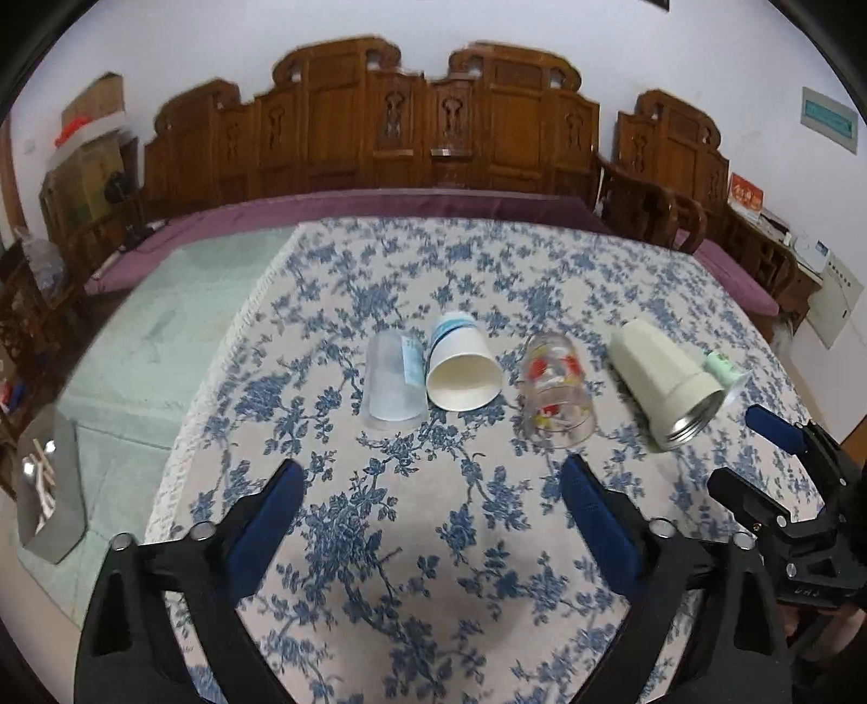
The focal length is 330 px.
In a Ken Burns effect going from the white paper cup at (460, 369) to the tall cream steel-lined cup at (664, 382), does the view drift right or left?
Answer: right
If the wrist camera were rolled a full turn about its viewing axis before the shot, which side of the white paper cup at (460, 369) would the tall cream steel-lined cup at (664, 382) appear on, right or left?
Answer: right
